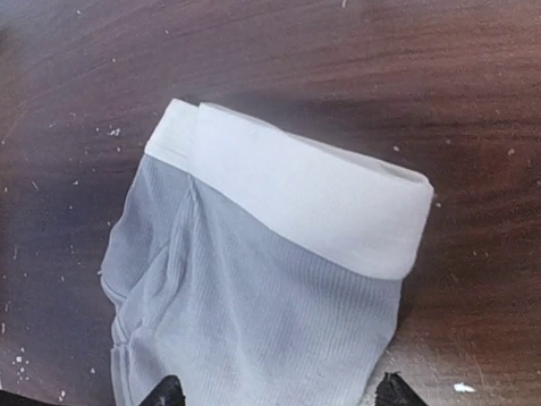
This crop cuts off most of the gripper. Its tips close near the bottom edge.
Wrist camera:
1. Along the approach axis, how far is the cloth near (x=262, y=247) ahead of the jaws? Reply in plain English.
Close to 7 centimeters.
